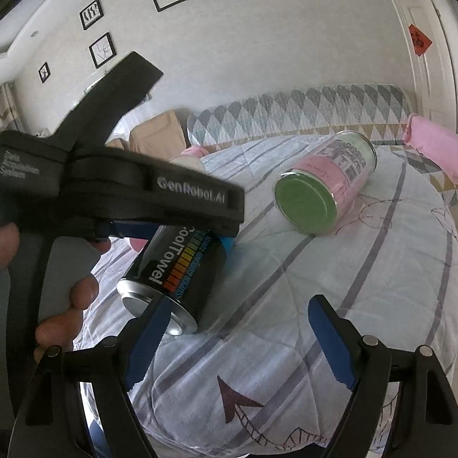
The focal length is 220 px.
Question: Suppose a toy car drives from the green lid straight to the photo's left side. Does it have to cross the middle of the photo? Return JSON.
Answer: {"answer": "yes"}

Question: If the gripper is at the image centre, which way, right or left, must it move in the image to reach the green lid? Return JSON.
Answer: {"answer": "right"}

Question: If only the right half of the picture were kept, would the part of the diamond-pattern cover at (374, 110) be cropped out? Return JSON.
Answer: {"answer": "no"}

